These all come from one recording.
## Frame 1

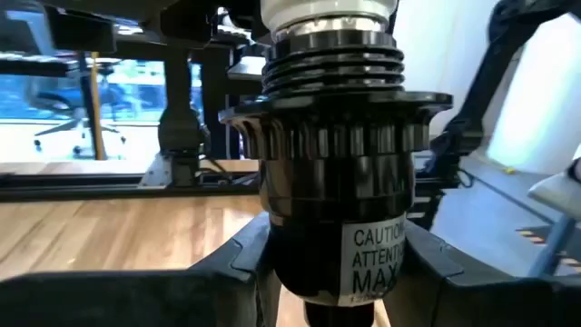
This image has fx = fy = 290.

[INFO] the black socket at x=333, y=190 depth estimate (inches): 2.6
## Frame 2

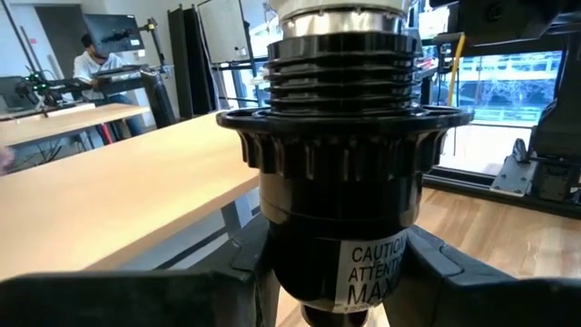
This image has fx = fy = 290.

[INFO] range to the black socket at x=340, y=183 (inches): 2.4
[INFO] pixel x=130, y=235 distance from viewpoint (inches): 17.6
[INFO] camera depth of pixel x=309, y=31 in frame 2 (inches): 2.6
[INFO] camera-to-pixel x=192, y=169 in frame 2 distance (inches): 27.2
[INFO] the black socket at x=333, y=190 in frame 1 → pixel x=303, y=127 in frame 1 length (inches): 0.6
